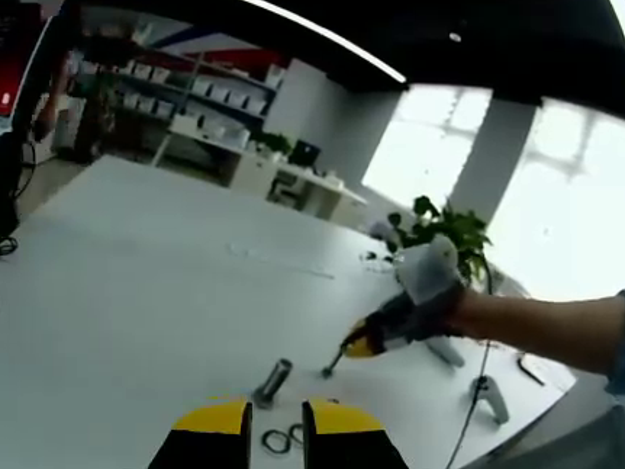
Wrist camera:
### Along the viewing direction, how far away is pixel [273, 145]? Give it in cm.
~367 cm

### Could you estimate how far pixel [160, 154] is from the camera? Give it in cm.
~309 cm

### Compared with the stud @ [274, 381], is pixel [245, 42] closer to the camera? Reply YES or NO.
NO

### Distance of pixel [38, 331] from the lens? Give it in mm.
~239 mm

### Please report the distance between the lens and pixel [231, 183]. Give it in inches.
~126 in

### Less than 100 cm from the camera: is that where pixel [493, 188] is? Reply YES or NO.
NO

